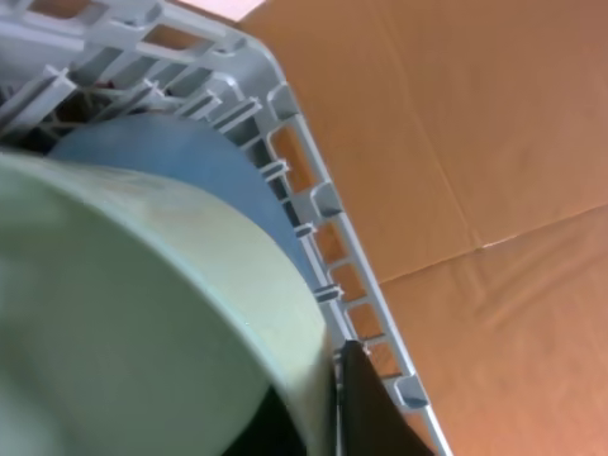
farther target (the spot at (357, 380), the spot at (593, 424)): spot at (593, 424)
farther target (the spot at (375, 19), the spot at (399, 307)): spot at (399, 307)
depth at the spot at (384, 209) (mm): 544
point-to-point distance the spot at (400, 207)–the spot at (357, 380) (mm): 475
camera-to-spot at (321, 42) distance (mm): 527
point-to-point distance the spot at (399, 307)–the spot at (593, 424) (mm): 278
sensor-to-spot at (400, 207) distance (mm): 535
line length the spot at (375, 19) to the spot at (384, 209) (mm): 235
